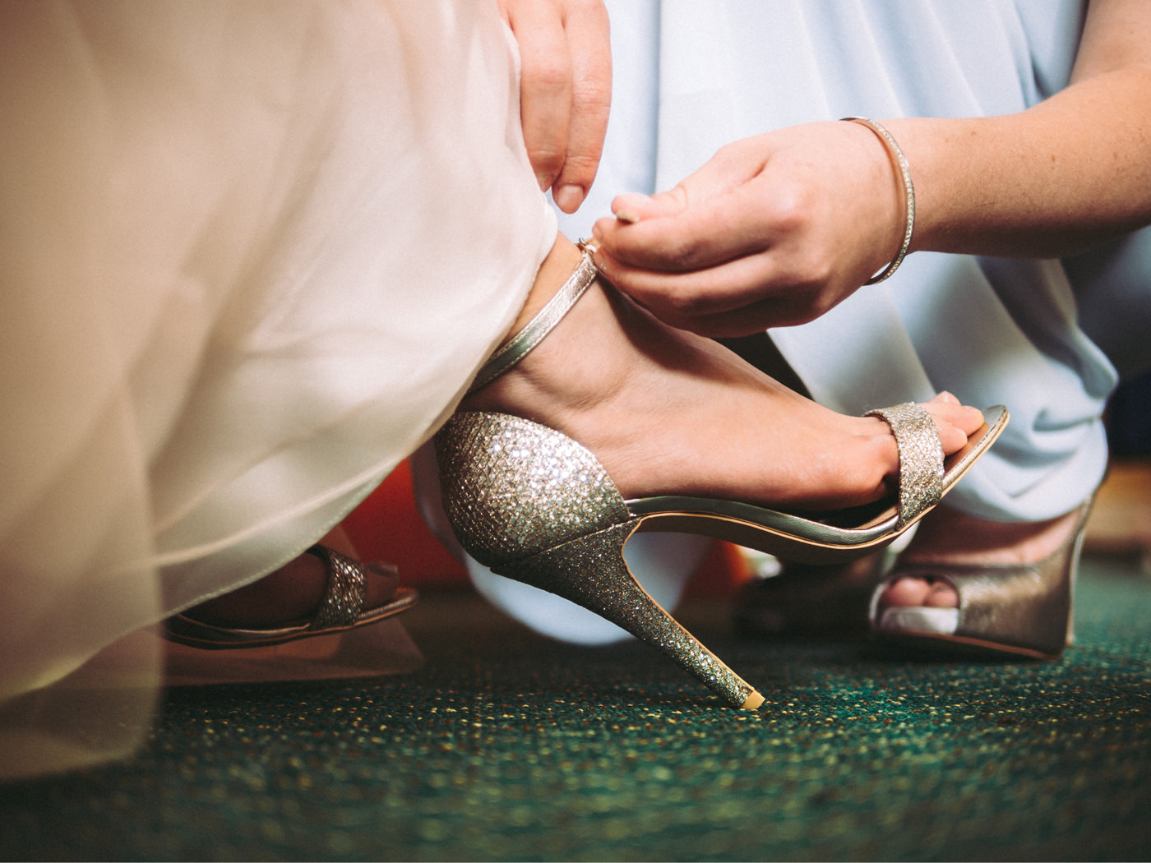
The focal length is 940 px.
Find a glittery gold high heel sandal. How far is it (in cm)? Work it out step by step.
Pixel: (592, 525)
Edge pixels: (445, 492), (909, 525)
Size in the image = sqrt((909 - 445)^2 + (525 - 492)^2) = 465 px
Real size: about 19.0 cm
Distance = focal length * real size / size in the image = 940 * 19.0 / 465 = 38.4 cm
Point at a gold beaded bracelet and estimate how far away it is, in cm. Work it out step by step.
Pixel: (906, 195)
Edge pixels: (878, 123), (898, 268)
Size in the image = sqrt((898 - 878)^2 + (268 - 123)^2) = 146 px
Real size: about 6.0 cm
Distance = focal length * real size / size in the image = 940 * 6.0 / 146 = 38.6 cm
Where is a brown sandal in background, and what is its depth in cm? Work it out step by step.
Pixel: (322, 619)
Edge pixels: (166, 638), (414, 592)
Size in the image = sqrt((414 - 166)^2 + (638 - 592)^2) = 252 px
Real size: about 11.7 cm
Distance = focal length * real size / size in the image = 940 * 11.7 / 252 = 43.6 cm
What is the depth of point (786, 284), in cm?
35.2
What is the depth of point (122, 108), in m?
0.305
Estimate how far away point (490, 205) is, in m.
0.352
